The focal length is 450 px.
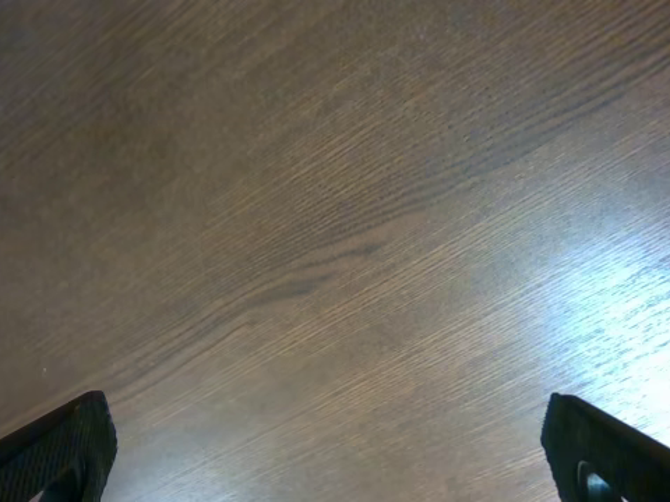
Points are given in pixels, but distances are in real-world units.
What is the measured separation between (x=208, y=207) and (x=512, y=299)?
20.5 centimetres

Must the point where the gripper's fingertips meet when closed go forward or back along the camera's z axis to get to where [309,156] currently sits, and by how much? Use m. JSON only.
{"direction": "forward", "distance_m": 0.187}

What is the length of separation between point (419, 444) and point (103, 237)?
0.260 m

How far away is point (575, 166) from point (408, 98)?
0.109 metres

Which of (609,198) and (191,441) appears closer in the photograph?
(609,198)

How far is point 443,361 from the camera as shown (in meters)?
0.304

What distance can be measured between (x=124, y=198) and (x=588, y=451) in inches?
11.54

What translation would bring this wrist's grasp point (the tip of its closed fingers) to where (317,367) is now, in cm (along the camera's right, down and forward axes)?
(-1.1, 4.6, 21.7)

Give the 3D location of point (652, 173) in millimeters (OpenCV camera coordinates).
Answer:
(189, -46, 269)

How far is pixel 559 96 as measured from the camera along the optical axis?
0.264 m

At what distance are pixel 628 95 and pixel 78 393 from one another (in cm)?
41.6

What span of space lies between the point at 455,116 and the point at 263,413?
23.8 cm

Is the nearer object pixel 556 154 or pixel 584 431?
pixel 584 431

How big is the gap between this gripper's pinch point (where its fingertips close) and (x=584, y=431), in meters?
0.048

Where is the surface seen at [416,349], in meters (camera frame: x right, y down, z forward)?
(0.055, 0.066, 0.304)

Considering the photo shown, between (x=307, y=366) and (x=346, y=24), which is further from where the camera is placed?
(x=307, y=366)

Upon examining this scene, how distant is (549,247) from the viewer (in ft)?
0.927

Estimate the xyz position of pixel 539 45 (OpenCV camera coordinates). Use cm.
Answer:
(11.7, -11.8, 25.9)

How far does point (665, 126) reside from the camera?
0.263 metres

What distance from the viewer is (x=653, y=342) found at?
290 millimetres

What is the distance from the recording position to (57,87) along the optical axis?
0.285 metres

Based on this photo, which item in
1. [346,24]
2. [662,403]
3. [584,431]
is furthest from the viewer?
[662,403]

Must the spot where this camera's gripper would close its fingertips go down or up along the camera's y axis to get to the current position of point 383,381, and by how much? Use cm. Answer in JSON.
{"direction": "down", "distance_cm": 5.5}

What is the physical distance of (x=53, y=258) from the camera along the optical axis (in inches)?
12.22

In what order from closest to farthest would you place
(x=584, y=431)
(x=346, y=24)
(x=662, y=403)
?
(x=584, y=431) → (x=346, y=24) → (x=662, y=403)

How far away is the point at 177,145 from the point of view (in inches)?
11.30

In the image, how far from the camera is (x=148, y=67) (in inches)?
10.96
